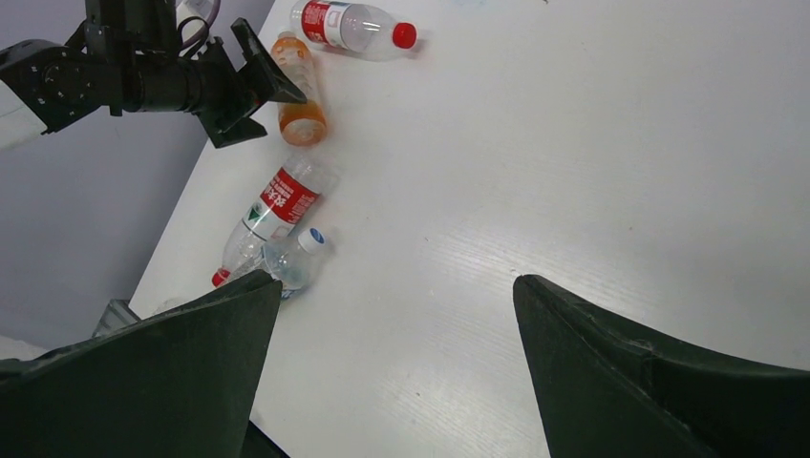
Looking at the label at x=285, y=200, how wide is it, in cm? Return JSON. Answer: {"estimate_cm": 5.7}
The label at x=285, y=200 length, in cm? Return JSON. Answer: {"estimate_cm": 8.7}
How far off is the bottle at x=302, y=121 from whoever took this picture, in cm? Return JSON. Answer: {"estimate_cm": 56.1}
